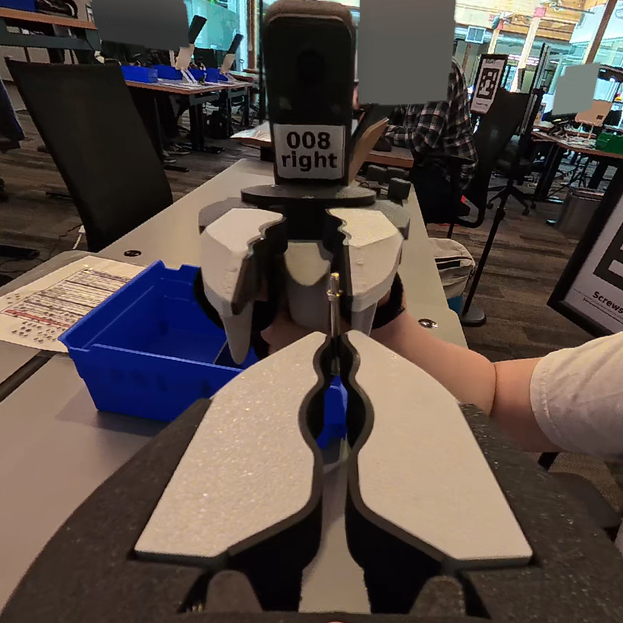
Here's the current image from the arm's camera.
The camera sees the small nut at (334, 293) at a depth of 137 millimeters.
As far as I can tell, point (427, 171) is 2175 millimeters from the camera.
Point (220, 83) is at a depth of 4784 millimeters.
As far as I can tell, the printed sheet at (63, 295) is 691 millimeters from the camera.
The actual distance between the printed sheet at (63, 295) and the small nut at (334, 293) is close to 683 millimeters.
In camera coordinates, point (36, 348) has a depth of 567 millimeters.
From the lens, point (433, 447) is about 79 millimeters away.
